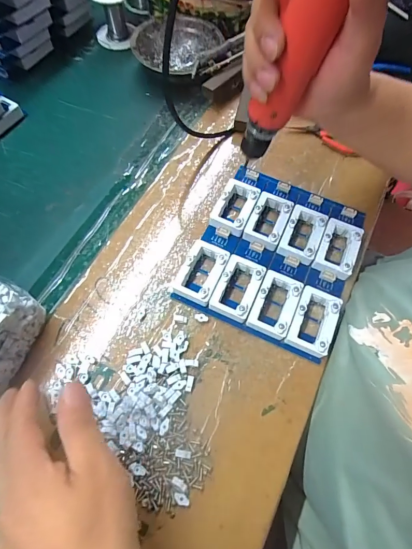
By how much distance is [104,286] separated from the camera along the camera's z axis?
0.339m

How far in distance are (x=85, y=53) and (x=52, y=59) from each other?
0.160 feet

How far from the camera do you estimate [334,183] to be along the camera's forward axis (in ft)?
1.330

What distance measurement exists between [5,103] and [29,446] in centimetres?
41.0

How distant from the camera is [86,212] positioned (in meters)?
0.382

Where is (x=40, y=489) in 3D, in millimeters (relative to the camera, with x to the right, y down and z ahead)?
(-98, 127, 197)

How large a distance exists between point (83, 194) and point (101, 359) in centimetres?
20.3

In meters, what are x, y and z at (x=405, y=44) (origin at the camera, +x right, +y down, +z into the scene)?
(0.295, -0.340, 0.462)

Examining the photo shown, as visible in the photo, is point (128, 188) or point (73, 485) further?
point (128, 188)

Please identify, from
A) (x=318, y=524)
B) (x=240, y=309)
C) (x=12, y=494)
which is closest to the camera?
(x=12, y=494)

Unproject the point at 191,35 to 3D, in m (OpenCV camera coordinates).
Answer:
(-0.021, -0.357, 0.476)

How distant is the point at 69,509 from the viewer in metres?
0.191

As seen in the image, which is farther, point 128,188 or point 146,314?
point 128,188

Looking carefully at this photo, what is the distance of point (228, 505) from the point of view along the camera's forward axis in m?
0.271

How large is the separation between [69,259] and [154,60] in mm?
333

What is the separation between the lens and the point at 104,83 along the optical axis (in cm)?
46.6

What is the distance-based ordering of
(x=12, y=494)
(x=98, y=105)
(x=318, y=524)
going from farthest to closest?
1. (x=98, y=105)
2. (x=318, y=524)
3. (x=12, y=494)

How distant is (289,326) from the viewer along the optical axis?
12.24 inches

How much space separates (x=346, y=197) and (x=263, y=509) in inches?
13.80

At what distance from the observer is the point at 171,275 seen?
34.7cm

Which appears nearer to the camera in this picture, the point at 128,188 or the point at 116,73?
the point at 128,188

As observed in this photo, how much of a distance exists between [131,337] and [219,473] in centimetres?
14.3

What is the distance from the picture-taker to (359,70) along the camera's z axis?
0.722 feet
